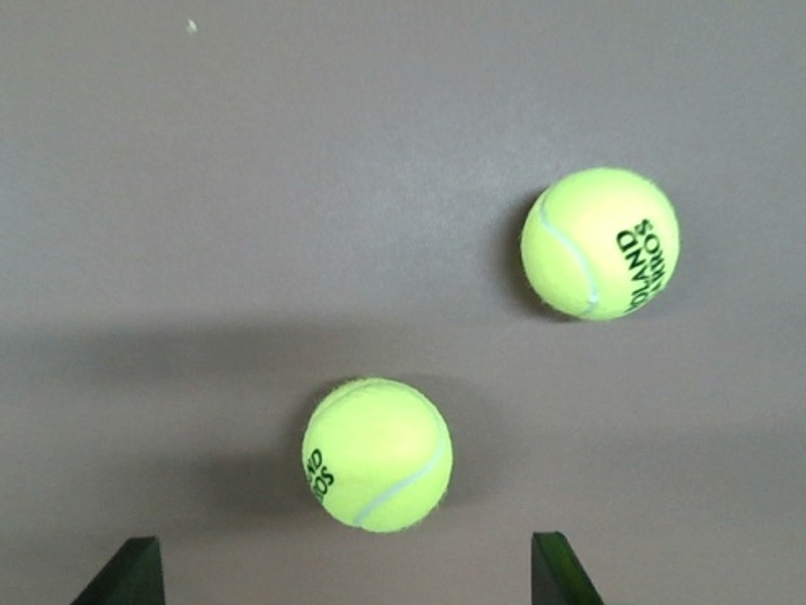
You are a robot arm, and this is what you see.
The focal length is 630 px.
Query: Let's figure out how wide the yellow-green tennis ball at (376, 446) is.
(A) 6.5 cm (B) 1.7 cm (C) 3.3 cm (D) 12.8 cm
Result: (A) 6.5 cm
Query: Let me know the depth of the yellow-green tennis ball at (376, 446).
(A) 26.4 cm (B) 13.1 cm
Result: (A) 26.4 cm
